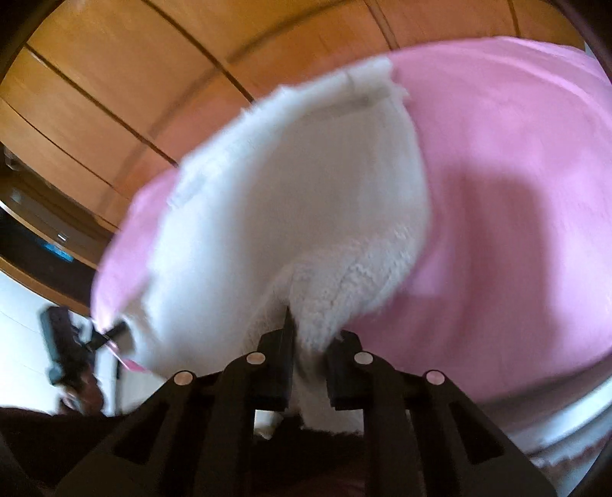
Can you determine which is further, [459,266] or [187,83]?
[187,83]

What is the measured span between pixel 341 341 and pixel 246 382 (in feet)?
0.14

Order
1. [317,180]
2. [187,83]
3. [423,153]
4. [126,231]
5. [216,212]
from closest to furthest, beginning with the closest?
[423,153], [317,180], [216,212], [187,83], [126,231]

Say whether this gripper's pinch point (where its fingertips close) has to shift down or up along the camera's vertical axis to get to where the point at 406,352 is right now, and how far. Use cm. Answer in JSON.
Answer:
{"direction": "down", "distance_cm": 2.6}

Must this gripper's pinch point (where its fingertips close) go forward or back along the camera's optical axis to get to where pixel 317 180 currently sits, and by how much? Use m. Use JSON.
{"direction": "forward", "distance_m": 0.101}

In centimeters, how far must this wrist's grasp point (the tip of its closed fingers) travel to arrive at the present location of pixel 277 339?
3.8

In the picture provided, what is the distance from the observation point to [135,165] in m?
0.70

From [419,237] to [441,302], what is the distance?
0.152 ft

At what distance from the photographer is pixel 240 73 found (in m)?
0.44

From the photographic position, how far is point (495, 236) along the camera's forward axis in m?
0.12

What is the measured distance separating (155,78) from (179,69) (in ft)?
0.28

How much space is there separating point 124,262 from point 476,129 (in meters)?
0.83

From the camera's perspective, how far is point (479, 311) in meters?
0.12

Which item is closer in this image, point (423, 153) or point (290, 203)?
point (423, 153)

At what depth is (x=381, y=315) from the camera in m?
0.15

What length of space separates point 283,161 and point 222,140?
0.22 metres

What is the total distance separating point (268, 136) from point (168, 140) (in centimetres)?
53.1

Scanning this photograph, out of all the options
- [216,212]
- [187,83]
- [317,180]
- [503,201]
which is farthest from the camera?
[187,83]

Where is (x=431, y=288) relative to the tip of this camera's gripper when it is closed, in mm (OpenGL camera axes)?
(81, 14, -10)

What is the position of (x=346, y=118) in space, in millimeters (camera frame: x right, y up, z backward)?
(49, 162, -249)

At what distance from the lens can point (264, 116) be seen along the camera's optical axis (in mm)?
348

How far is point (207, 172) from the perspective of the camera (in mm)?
398

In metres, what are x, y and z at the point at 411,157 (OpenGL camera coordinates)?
(0.091, 0.083, -0.177)

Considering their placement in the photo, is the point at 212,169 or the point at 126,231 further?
the point at 126,231

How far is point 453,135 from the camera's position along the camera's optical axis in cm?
17.5

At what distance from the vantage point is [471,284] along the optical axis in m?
0.12

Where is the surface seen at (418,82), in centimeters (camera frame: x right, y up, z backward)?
(15.8, 24.0, -24.0)
